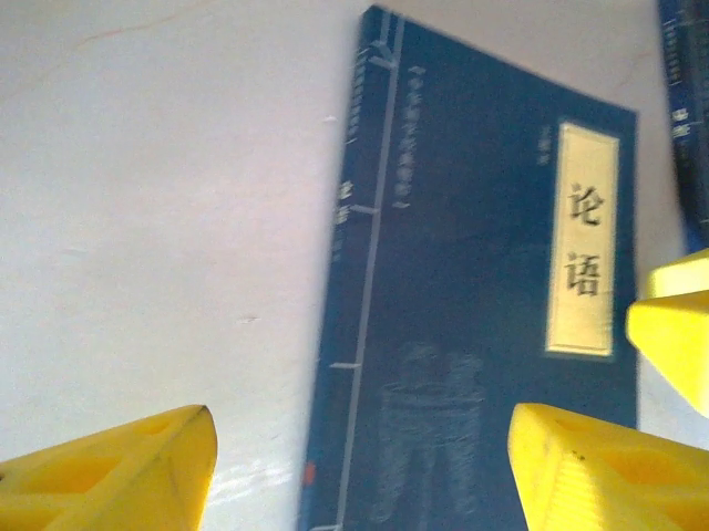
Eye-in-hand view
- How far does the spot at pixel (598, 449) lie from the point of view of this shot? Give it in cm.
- Around 7 centimeters
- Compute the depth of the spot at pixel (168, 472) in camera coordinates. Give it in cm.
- Around 7 centimeters
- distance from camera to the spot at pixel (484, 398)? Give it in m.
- Around 0.16 meters
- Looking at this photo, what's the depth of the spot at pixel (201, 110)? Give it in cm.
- Around 13 centimeters
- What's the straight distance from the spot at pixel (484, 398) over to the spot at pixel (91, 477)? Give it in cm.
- Around 13 centimeters
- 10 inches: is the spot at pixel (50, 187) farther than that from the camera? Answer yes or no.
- No
